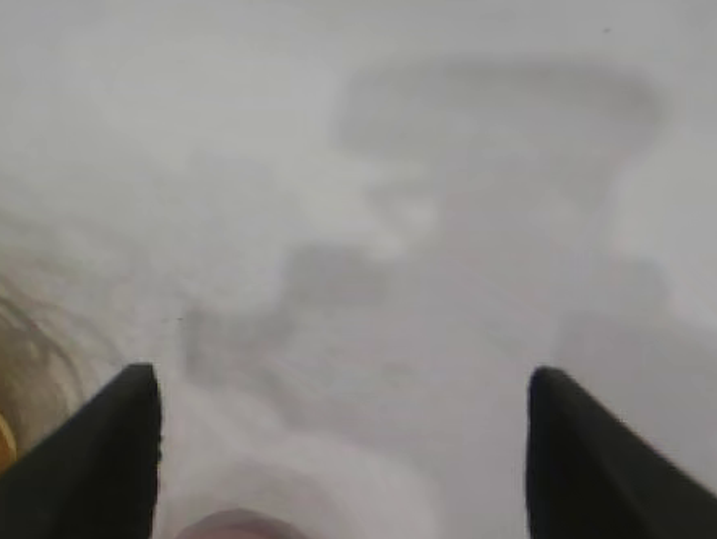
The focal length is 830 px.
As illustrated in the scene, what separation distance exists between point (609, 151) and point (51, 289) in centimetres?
16.4

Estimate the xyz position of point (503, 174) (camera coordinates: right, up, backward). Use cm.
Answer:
(3.9, 2.6, -22.3)

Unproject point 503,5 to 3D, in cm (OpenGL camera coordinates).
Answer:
(3.9, 7.1, -22.1)

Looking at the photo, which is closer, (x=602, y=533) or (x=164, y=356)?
(x=602, y=533)

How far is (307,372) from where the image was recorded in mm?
235

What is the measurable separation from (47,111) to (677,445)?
0.651ft

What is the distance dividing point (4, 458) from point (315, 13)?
14.3 cm

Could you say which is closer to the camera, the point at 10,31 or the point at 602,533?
the point at 602,533

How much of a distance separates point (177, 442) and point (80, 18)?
0.127 metres

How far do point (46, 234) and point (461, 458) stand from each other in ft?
0.447

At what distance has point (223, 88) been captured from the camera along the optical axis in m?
0.235

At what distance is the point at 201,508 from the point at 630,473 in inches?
6.84

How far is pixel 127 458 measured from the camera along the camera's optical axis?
0.105 meters

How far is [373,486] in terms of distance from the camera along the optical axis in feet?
0.768

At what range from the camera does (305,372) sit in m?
0.235

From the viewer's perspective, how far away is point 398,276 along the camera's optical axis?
0.753ft

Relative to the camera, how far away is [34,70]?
0.245 meters

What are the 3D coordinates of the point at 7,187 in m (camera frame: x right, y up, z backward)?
(-0.105, 0.025, -0.248)

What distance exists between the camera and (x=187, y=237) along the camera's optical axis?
0.786 feet

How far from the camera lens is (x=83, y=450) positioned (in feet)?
0.311
